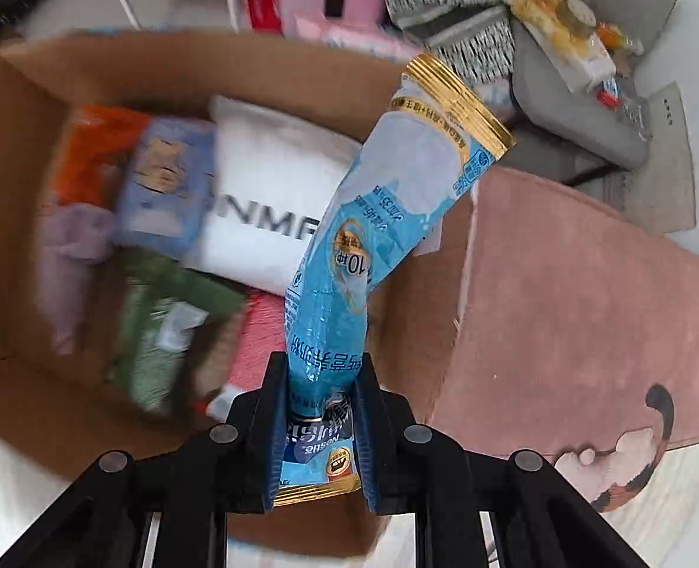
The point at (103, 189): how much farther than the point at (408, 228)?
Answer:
Roughly 115 millimetres farther from the camera.
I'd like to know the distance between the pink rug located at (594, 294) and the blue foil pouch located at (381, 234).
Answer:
Around 296 millimetres.
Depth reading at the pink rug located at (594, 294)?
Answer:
Depth: 293 millimetres.
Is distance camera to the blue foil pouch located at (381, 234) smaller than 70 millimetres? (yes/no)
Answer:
No.
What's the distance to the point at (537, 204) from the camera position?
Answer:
286 millimetres.
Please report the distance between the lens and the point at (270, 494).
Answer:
Roughly 67 millimetres from the viewpoint.
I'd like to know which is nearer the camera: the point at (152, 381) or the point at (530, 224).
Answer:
Going with the point at (152, 381).
